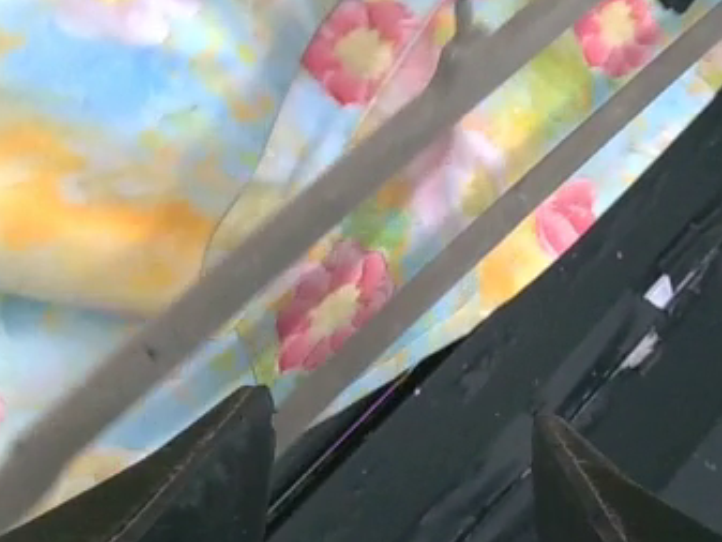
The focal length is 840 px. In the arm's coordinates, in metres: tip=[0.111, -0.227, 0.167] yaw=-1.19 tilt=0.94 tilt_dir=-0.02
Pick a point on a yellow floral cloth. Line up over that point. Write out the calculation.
Yellow floral cloth: pixel (58, 39)
Where the gripper would land: (241, 384)
Gap right in the picture ≈ -0.047 m
Gap up in the picture ≈ 0.089 m
Picture right, in the arm's axes = (cos(yaw), sin(yaw)) = (cos(-1.19), sin(-1.19)) = (0.372, -0.928)
Picture up, in the arm's axes = (-sin(yaw), cos(yaw)) = (0.928, 0.372)
Move = gap right × picture right + gap up × picture up = -0.047 × (0.372, -0.928) + 0.089 × (0.928, 0.372) = (0.065, 0.077) m
New position = tip + move = (0.111, -0.227) + (0.065, 0.077) = (0.176, -0.150) m
Length of the move = √(0.065² + 0.077²) = 0.101 m
Lined up already (within 0.02 m)? 0.101 ≥ 0.02, so no
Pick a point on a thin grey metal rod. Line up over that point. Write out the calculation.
Thin grey metal rod: pixel (425, 288)
Where the gripper would land: (241, 384)
Gap right in the picture ≈ 0.073 m
Gap up in the picture ≈ 0.028 m
Picture right, in the arm's axes = (cos(yaw), sin(yaw)) = (cos(-1.19), sin(-1.19)) = (0.372, -0.928)
Picture up, in the arm's axes = (-sin(yaw), cos(yaw)) = (0.928, 0.372)
Move = gap right × picture right + gap up × picture up = 0.073 × (0.372, -0.928) + 0.028 × (0.928, 0.372) = (0.053, -0.057) m
New position = tip + move = (0.111, -0.227) + (0.053, -0.057) = (0.164, -0.284) m
Length of the move = √(0.053² + (-0.057)²) = 0.078 m
Lined up already (within 0.02 m)? 0.078 ≥ 0.02, so no
